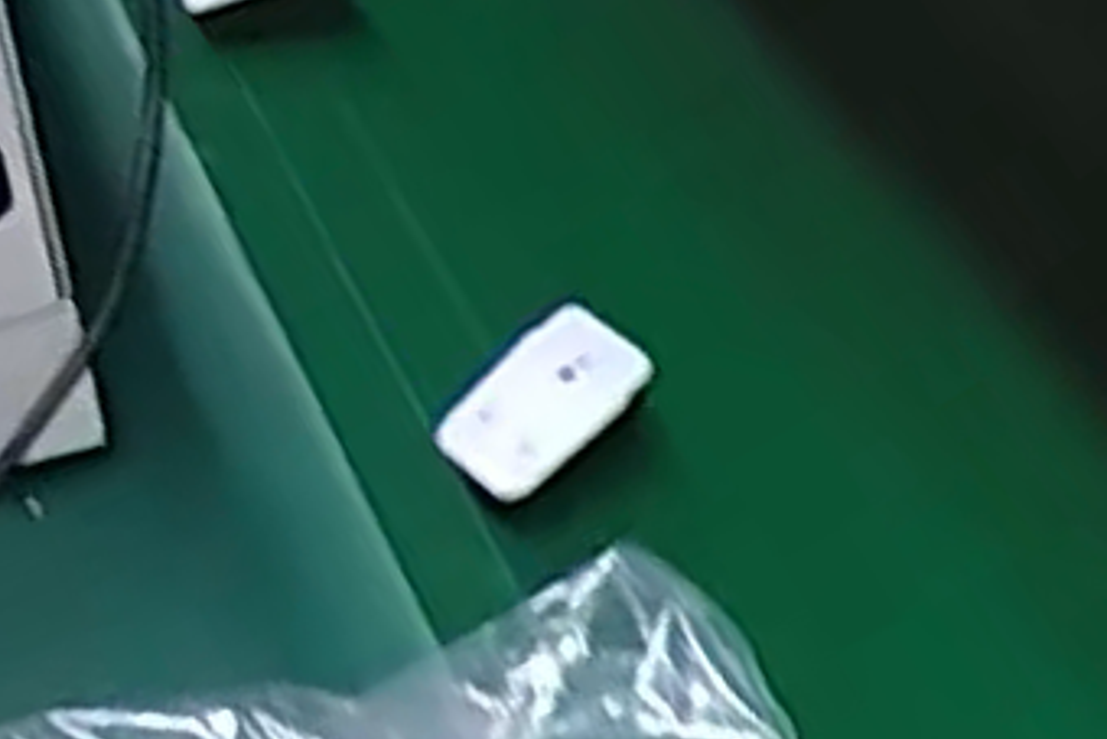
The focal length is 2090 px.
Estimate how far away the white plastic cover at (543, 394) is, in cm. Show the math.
Endpoints: (468, 481), (618, 331)
Physical span ≈ 7.0 cm
Span in pixels = √((618 - 468)² + (481 - 331)²) = 212 px
Distance from the camera = focal length · physical span / span in pixels = 2090 · 7.0 / 212 = 69.0 cm
